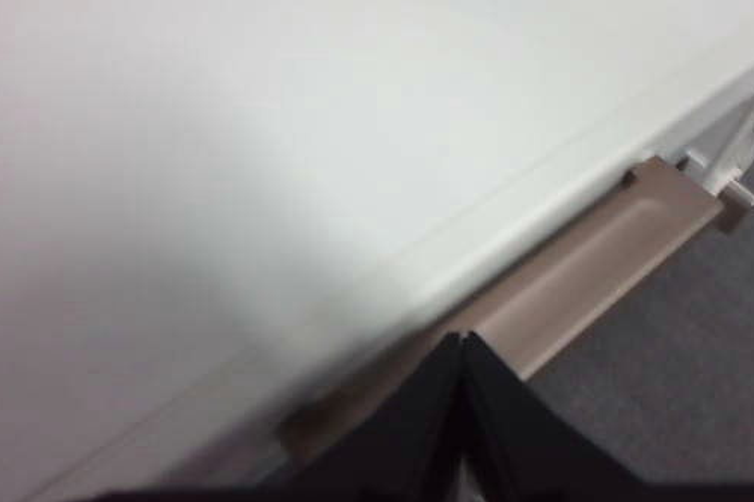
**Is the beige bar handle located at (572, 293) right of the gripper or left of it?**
right

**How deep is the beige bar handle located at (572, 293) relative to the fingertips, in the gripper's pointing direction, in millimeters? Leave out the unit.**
54

